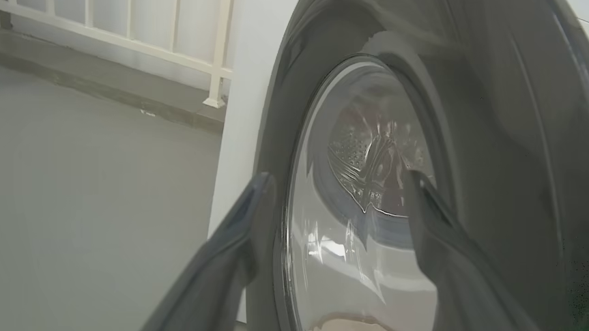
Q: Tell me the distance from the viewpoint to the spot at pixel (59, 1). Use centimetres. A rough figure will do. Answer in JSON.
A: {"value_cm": 124}
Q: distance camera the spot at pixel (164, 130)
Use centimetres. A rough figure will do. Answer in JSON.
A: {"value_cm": 129}
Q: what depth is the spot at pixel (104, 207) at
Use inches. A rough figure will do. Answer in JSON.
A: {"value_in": 37}
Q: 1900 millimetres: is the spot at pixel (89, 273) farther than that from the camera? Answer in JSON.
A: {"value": false}
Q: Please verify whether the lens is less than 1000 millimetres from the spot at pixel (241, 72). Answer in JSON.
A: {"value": true}
